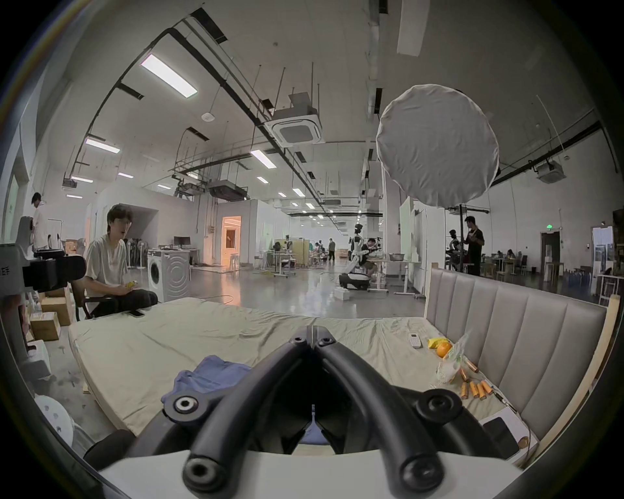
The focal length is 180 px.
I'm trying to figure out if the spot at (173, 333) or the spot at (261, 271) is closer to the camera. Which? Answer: the spot at (173, 333)
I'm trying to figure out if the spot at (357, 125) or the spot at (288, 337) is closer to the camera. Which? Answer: the spot at (288, 337)
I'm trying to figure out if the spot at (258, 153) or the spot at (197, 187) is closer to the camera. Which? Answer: the spot at (258, 153)
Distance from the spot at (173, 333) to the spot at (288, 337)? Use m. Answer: 0.6 m
